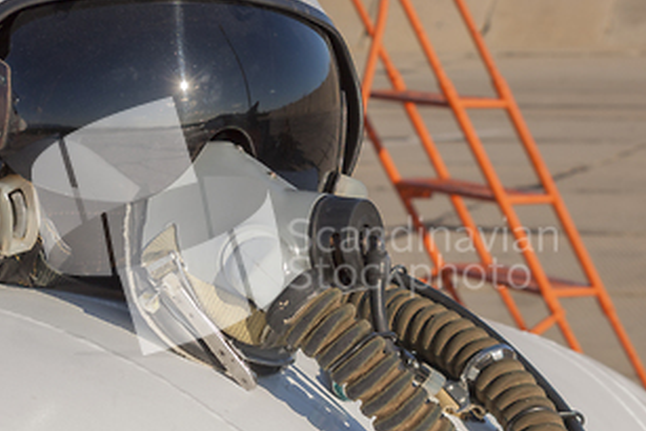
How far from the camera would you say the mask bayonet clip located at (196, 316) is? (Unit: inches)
32.8 in
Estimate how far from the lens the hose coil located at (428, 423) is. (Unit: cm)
78.9 cm
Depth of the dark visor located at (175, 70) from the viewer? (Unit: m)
0.900 m
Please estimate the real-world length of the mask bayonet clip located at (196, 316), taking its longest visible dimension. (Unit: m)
0.090 m
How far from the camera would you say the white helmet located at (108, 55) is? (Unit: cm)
89.9 cm
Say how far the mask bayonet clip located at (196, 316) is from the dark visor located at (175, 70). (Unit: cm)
15.9 cm
